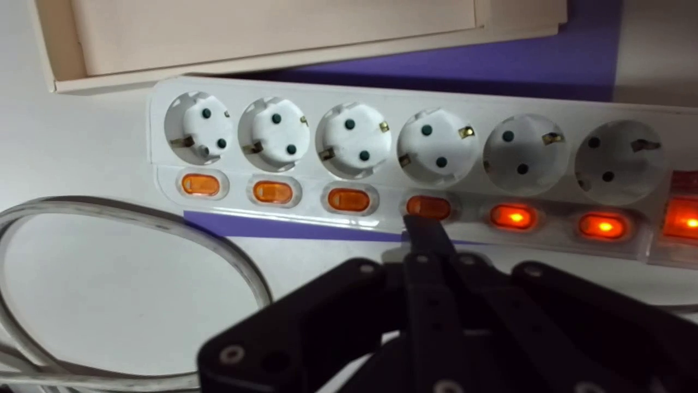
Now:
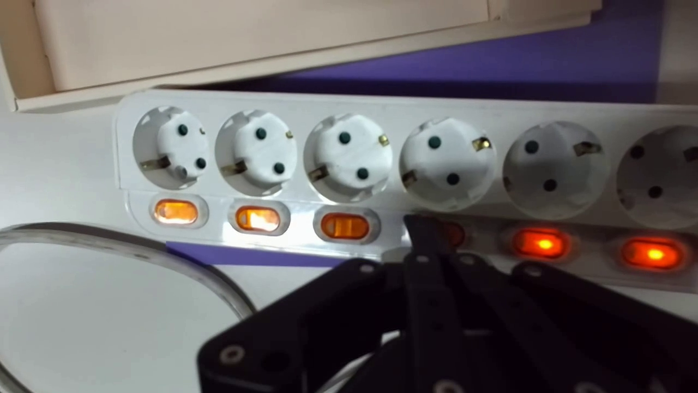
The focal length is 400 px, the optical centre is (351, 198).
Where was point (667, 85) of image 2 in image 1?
[622, 87]
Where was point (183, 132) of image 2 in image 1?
[206, 115]
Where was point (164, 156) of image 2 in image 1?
[189, 136]
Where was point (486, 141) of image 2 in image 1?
[470, 129]
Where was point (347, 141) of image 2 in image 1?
[351, 127]
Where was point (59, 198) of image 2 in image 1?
[86, 173]
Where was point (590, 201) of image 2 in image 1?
[554, 181]
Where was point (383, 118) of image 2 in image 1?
[384, 108]
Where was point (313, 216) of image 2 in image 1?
[321, 191]
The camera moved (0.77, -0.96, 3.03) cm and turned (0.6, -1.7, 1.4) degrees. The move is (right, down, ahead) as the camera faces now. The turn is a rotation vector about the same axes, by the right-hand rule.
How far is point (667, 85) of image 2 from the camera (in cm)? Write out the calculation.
Match in image 1: (622, 87)
Lens distortion: small
Corrected for the turn = (622, 87) rotated by (-0.6, 1.7, -1.4) degrees = (636, 82)
Parallax in x = 636 - 667 = -31 px
Pixels from centre = 636 - 351 = 285 px
Depth = (focal length * move right - pixels from centre * move ahead) / parallax = (400 * 0.77 - 285 * 3.03) / (-31) = (308 - 863.55) / (-31) = -555.55 / (-31) = 17.9 cm
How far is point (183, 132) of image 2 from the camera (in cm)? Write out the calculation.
Match in image 1: (206, 115)
Lens distortion: small
Corrected for the turn = (206, 115) rotated by (-0.6, 1.7, -1.4) degrees = (218, 124)
Parallax in x = 218 - 183 = 35 px
Pixels from centre = 218 - 351 = -133 px
Depth = (focal length * move right - pixels from centre * move ahead) / parallax = (400 * 0.77 - (-133) * 3.03) / 35 = (308 - (-402.99)) / 35 = 710.99 / 35 = 20.3 cm
